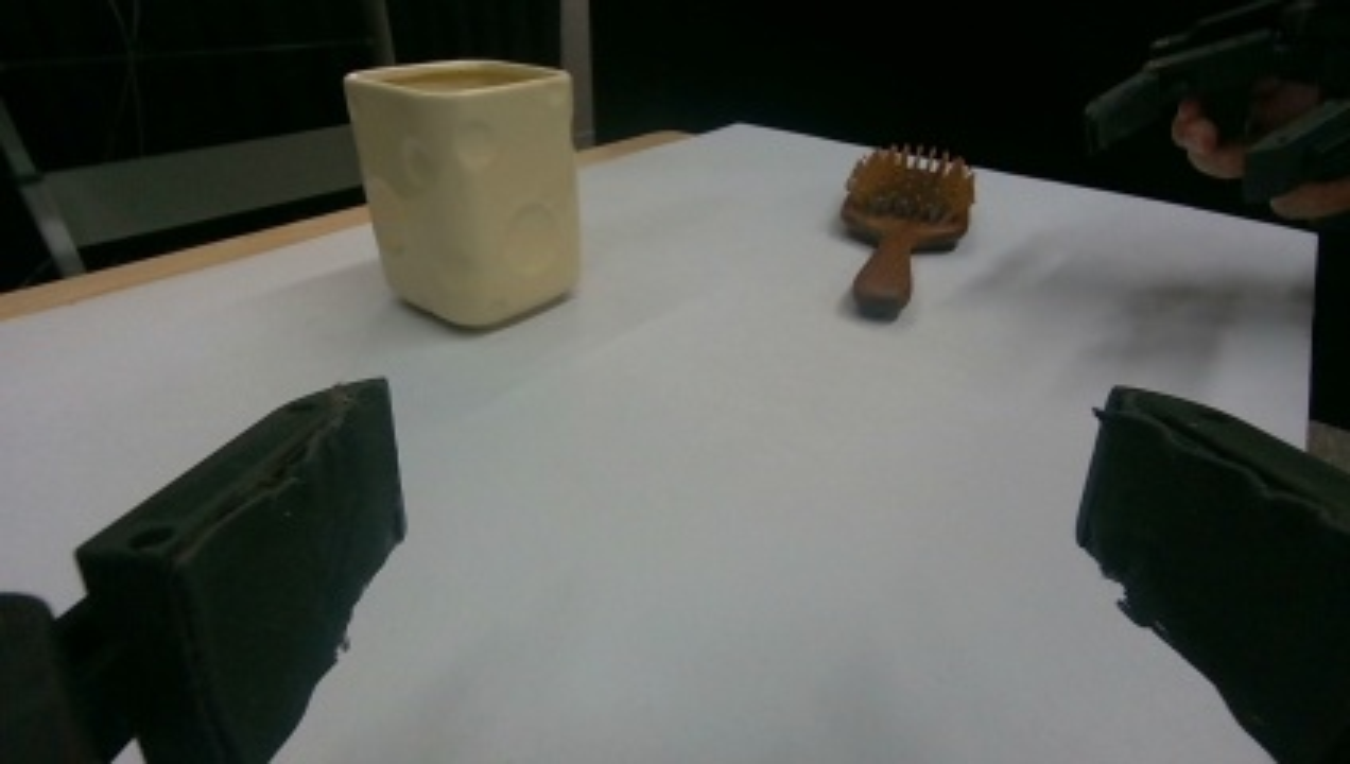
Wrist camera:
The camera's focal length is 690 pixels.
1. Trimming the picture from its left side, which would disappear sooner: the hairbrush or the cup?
the cup
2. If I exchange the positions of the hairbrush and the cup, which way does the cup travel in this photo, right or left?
right
